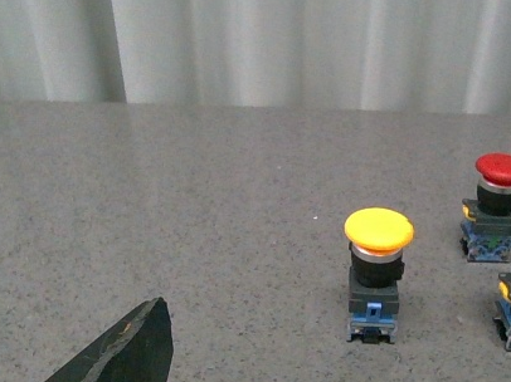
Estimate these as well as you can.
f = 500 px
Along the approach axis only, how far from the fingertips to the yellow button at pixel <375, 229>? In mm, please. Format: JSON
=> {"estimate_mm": 154}
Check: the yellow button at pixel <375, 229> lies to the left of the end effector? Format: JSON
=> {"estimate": false}
